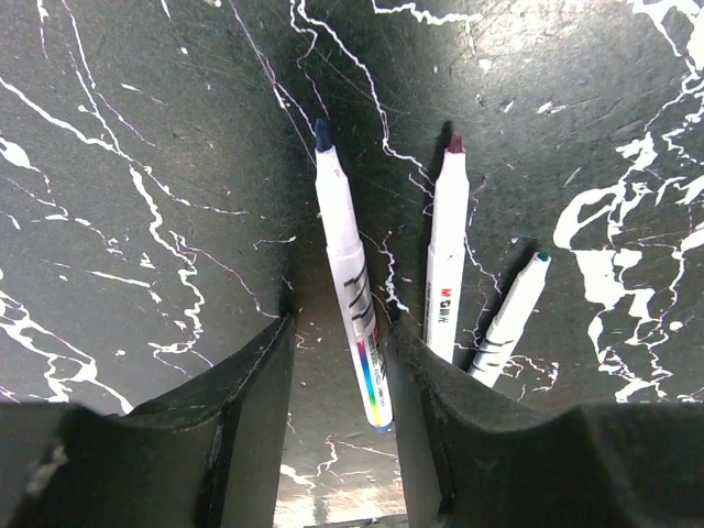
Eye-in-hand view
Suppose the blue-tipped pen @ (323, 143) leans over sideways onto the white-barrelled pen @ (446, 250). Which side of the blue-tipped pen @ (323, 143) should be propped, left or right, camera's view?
right
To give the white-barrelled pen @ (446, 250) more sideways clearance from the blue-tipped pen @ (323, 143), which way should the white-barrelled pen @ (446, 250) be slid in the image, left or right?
right
